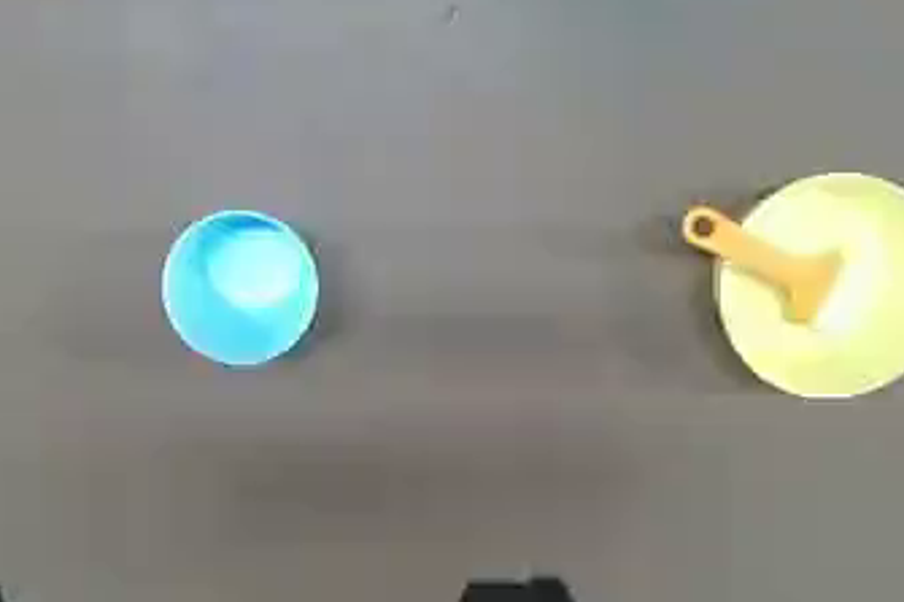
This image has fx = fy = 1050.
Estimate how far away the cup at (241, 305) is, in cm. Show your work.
Physical size ≈ 8.3 cm
Endpoints: (241, 211), (241, 365)
Size in pixels = 365 - 211 = 154 px
Distance = focal length × physical size / size in pixels = 1050 × 8.3 / 154 = 56.6 cm
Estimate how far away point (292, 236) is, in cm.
55.9
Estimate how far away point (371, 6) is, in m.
0.57
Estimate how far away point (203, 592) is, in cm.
62.7
